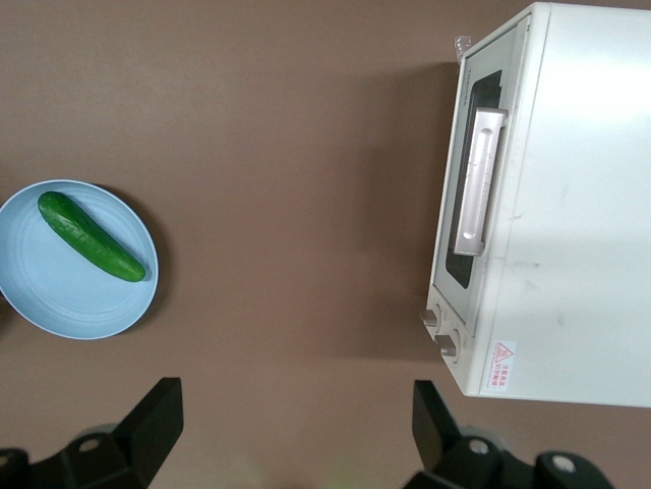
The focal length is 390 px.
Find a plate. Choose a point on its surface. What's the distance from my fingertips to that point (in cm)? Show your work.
Where the fingertips would meet: pixel (305, 380), depth ≈ 15.5 cm
Plate: pixel (51, 284), depth ≈ 55.7 cm
Forward = object depth − fingertip depth = 55.7 − 15.5 = 40.2 cm
Right of the fingertips ≈ -39.0 cm
Down from the fingertips ≈ 0.3 cm
Distance = √(forward² + right² + down²) = √(40.2² + (-39.0)² + 0.3²) = 56.0 cm
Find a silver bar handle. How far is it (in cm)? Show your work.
Pixel: (489, 119)
Opposite edges: (466, 254), (491, 109)
Size in pixels = √((491 − 466)² + (254 − 109)²) = 147 px
True size ≈ 13.1 cm
Depth = focal length × true size ÷ size in pixels = 390 × 13.1 ÷ 147 = 34.8 cm
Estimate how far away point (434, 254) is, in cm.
53.7
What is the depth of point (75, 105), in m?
0.509
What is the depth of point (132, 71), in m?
0.502
